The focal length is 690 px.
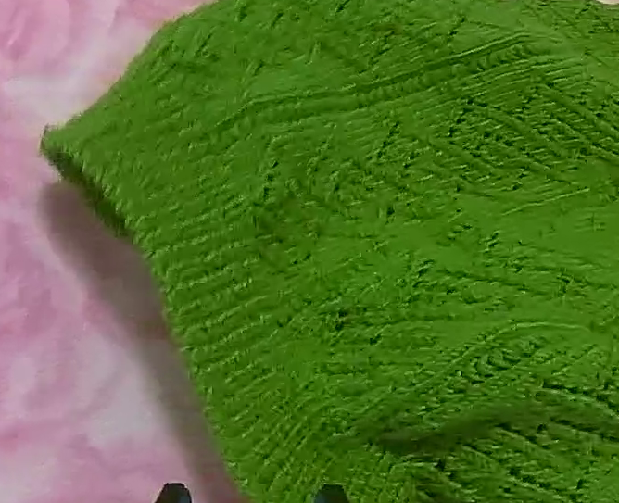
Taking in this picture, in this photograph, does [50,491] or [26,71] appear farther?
[26,71]

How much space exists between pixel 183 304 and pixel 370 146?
0.252ft

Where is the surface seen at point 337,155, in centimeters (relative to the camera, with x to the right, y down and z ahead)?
(0.9, -2.9, 20.9)

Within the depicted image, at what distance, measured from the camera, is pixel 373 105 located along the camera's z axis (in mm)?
222

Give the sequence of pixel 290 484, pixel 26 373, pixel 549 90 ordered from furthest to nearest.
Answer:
pixel 549 90, pixel 26 373, pixel 290 484

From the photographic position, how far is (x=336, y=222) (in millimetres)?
203

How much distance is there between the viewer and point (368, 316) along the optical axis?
19.4 centimetres

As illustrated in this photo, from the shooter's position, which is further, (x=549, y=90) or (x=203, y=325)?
(x=549, y=90)

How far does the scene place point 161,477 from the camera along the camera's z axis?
0.201 m

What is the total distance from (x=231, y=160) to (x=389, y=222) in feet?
0.167

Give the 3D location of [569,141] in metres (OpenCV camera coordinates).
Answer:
(0.094, -0.042, 0.237)

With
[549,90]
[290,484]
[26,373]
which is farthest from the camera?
[549,90]

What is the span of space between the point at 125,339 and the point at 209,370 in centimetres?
5.2

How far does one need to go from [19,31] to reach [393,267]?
189 millimetres

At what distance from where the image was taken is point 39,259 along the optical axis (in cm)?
22.3

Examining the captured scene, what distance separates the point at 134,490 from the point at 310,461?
60 mm

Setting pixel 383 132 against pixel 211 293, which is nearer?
pixel 211 293

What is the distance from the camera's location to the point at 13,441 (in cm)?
19.3

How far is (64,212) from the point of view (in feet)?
0.768

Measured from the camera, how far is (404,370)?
0.621ft

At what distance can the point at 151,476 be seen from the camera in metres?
0.200

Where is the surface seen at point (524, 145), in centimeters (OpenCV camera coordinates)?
(7.6, -3.8, 23.5)

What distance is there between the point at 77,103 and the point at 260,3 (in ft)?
0.282
